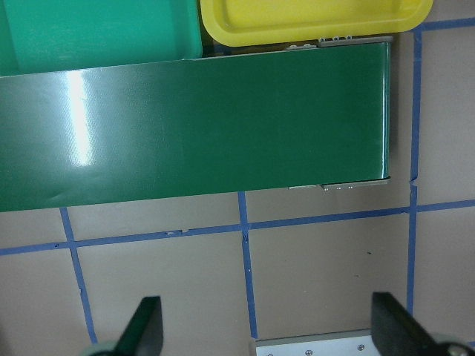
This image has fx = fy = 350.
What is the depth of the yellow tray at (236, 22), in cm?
40.2
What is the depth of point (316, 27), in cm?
40.3
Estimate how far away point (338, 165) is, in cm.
39.3
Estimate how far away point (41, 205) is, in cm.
39.8
